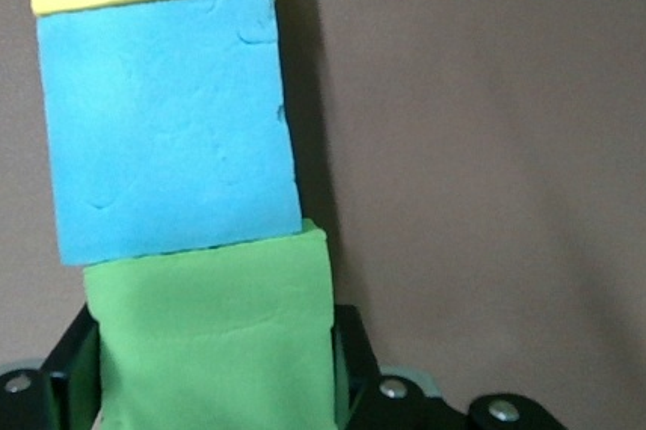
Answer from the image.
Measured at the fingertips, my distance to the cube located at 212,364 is 1.2 in.
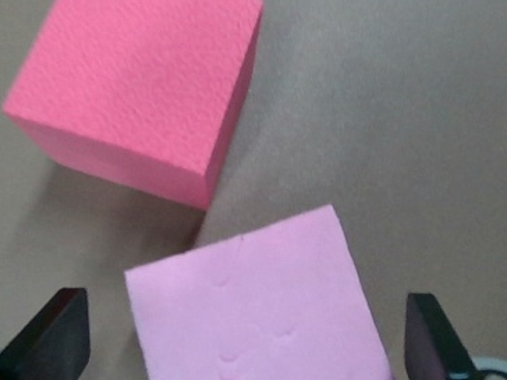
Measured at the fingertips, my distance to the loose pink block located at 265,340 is 1.0 in.
